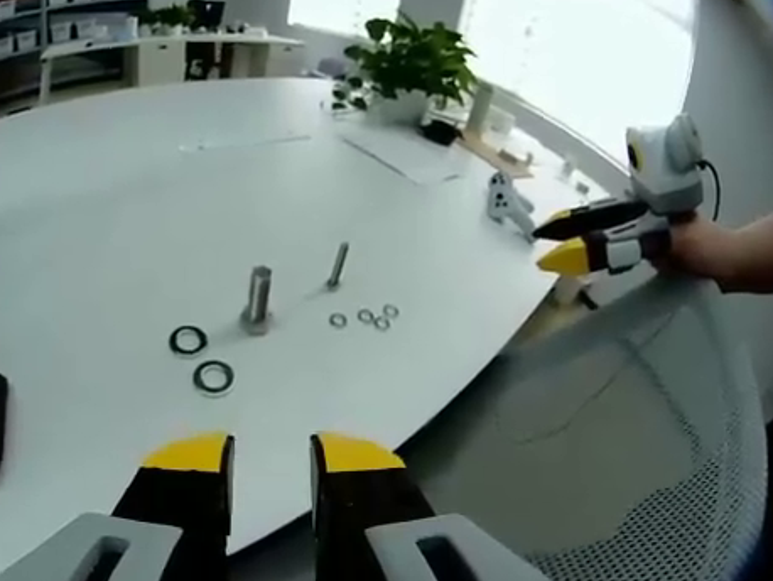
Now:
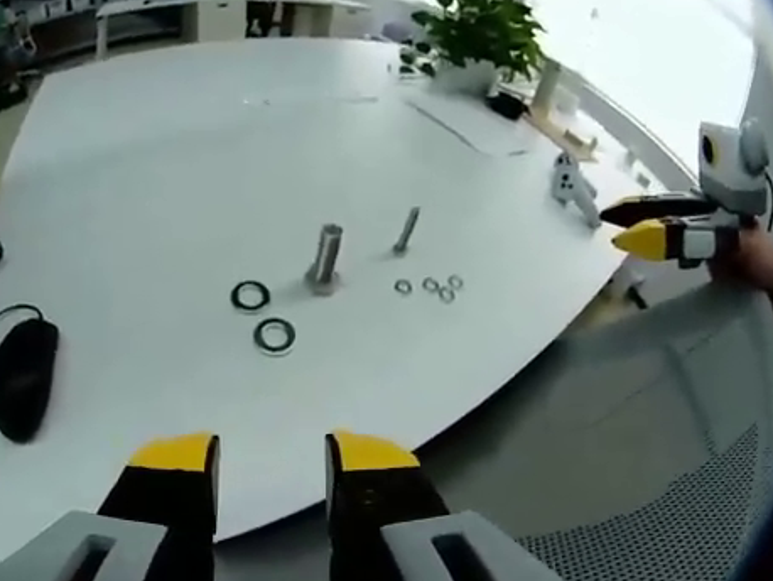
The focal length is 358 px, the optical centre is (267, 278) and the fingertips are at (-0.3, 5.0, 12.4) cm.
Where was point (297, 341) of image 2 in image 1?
[236, 381]
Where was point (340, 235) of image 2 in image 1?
[269, 277]
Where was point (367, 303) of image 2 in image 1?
[302, 339]
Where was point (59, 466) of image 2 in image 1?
[20, 515]
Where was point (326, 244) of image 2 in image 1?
[257, 286]
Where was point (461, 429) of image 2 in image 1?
[409, 451]
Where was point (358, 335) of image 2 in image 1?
[295, 370]
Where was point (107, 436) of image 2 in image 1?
[62, 483]
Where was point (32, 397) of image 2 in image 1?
out of view
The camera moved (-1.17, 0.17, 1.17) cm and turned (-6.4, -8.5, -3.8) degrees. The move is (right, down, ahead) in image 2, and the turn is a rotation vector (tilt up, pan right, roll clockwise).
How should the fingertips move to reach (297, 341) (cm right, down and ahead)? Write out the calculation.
In image 1: (236, 381)
Lens distortion: too large to triangulate
Estimated depth: about 29.7 cm
Right of the camera = (x - centre x) * depth / focal length = (297 - 267) * 29.7 / 358 = 2.5 cm
Down from the camera = (y - centre y) * depth / focal length = (341 - 278) * 29.7 / 358 = 5.2 cm
From the fingertips = (right, down, depth) - fingertips = (2.5, 5.2, 29.7) - (-0.3, 5.0, 12.4) = (2.8, 0.2, 17.3) cm
Between the fingers? no
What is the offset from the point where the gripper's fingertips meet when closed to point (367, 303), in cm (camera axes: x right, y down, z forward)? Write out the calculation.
In image 1: (302, 339)
Lens distortion: too large to triangulate
Estimated depth: about 32.5 cm
Right of the camera: about 9.3 cm
Down from the camera: about 2.3 cm
From the fingertips = (right, down, depth) - fingertips = (9.3, 2.3, 32.5) - (-0.3, 5.0, 12.4) = (9.6, -2.7, 20.1) cm
Between the fingers? no
